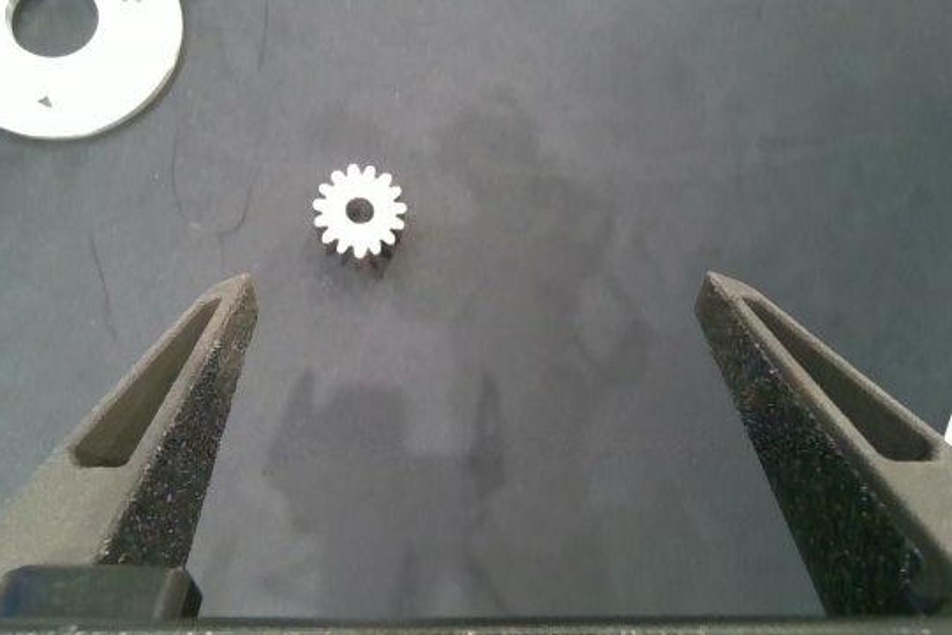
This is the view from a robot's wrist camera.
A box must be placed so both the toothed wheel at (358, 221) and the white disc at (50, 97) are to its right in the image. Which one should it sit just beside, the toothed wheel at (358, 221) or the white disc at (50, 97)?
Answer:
the white disc
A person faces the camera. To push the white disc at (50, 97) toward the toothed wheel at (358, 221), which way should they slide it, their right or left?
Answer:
left
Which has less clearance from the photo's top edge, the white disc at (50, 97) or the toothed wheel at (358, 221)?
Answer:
the white disc
